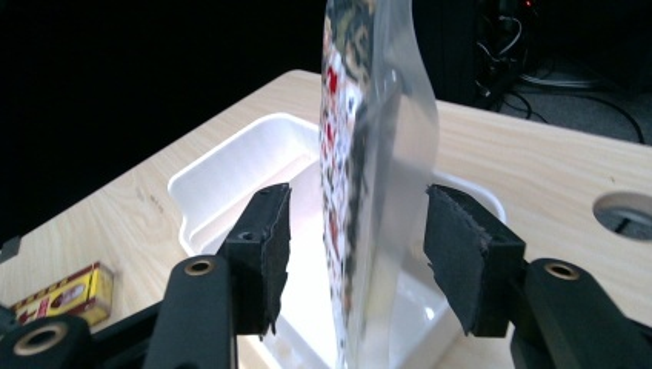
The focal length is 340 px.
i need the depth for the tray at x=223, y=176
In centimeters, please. approx. 30.7 cm
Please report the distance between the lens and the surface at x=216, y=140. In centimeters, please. approx. 51.4 cm
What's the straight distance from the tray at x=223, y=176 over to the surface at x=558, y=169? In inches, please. approx. 12.0 in
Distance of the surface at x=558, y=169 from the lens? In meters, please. approx. 0.299 m
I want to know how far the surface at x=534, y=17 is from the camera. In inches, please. approx. 53.9 in
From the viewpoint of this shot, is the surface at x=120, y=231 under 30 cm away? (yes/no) no
